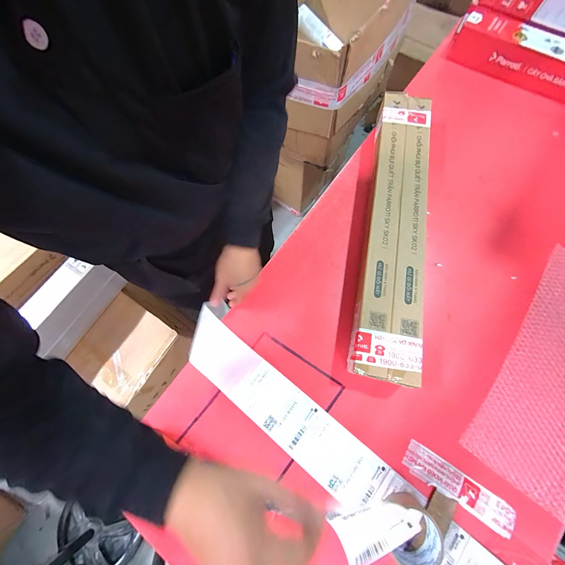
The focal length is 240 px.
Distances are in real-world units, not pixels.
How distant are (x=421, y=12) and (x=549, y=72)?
3.705ft

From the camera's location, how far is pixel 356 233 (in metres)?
0.577

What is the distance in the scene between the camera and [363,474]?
17.34 inches

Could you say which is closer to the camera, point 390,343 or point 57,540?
point 390,343

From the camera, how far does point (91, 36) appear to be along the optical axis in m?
0.148

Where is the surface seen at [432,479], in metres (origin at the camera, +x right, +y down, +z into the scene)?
(0.269, 0.352, 0.432)

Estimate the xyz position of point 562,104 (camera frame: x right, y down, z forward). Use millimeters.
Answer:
(774, -493, 671)

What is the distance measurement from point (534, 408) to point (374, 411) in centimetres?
30.1

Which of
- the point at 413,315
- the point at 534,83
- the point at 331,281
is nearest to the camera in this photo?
the point at 413,315

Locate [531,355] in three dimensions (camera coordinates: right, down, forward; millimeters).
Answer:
(501, 148, 488)

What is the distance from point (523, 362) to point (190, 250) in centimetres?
68.7

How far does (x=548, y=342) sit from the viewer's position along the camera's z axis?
49.1cm

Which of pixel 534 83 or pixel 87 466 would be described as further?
pixel 534 83

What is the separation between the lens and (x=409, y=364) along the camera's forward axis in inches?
16.64

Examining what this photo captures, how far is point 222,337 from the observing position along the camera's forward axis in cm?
51.6

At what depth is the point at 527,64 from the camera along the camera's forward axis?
0.642 meters

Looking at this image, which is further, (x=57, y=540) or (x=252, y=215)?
(x=57, y=540)

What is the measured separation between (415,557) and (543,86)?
3.699ft

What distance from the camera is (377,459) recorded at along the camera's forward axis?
17.58 inches

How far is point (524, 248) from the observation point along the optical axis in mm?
550

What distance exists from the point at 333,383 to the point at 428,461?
209 millimetres

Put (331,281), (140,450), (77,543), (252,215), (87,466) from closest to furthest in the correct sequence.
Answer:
(87,466), (140,450), (252,215), (331,281), (77,543)

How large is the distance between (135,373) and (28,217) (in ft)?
2.166
